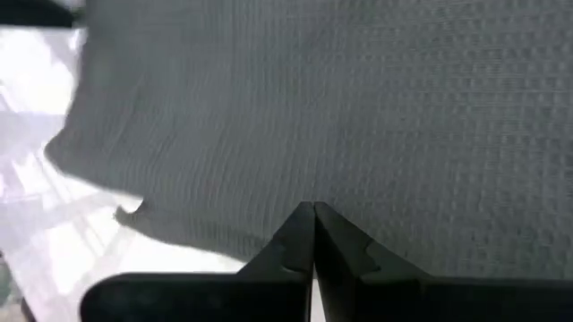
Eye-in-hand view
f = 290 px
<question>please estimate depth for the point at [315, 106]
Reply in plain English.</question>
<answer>Roughly 12.3 cm from the viewpoint.</answer>
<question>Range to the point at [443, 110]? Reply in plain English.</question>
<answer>Close to 9.9 cm.</answer>
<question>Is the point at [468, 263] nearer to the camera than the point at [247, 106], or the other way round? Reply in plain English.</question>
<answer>It's the point at [468, 263].</answer>
